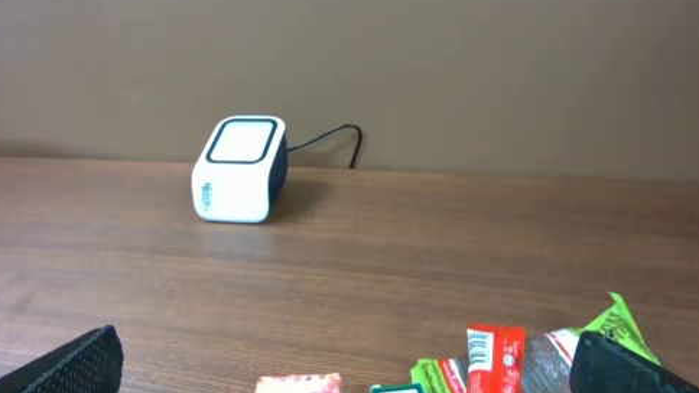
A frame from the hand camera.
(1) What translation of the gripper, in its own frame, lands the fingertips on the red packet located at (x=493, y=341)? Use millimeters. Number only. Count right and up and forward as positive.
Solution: +85, -128, +139
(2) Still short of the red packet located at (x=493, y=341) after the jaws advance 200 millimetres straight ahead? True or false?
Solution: False.
